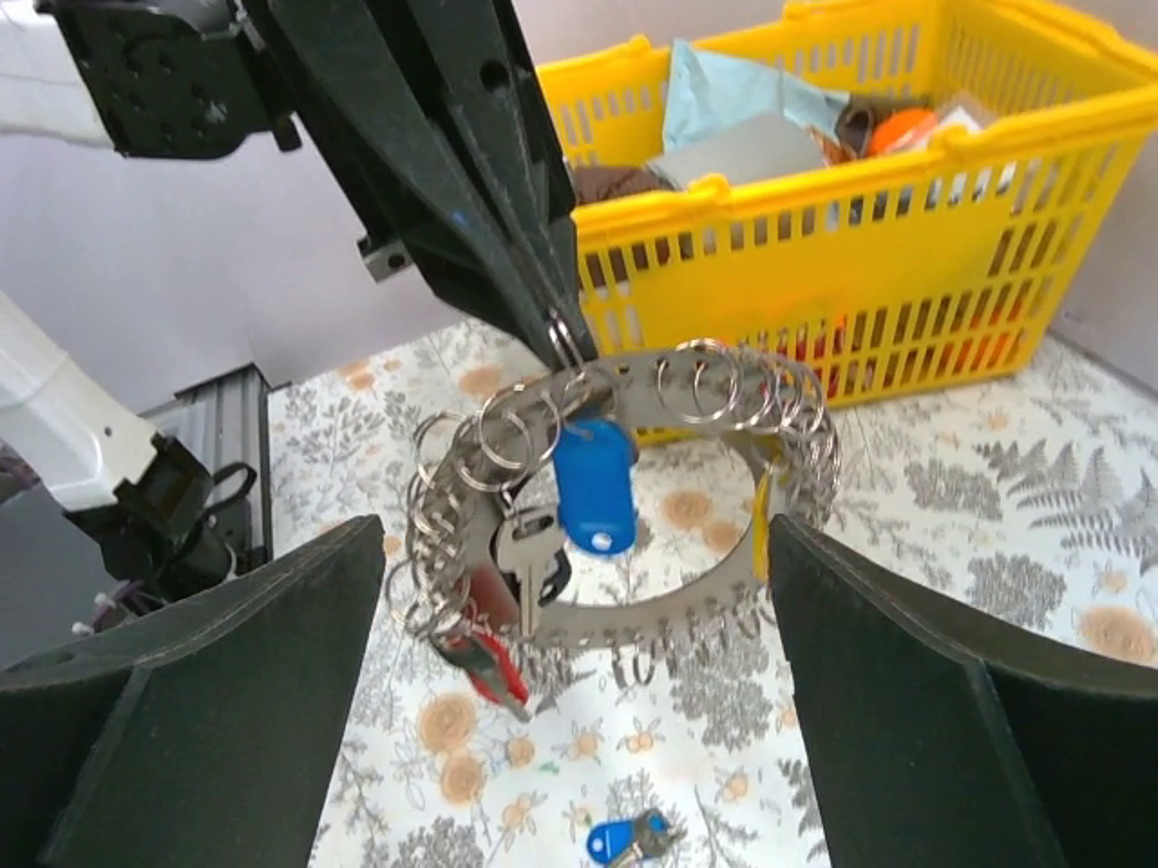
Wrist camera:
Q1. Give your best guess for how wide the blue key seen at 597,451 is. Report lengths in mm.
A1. 21 mm

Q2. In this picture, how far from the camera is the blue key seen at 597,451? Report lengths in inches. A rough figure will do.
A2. 8 in

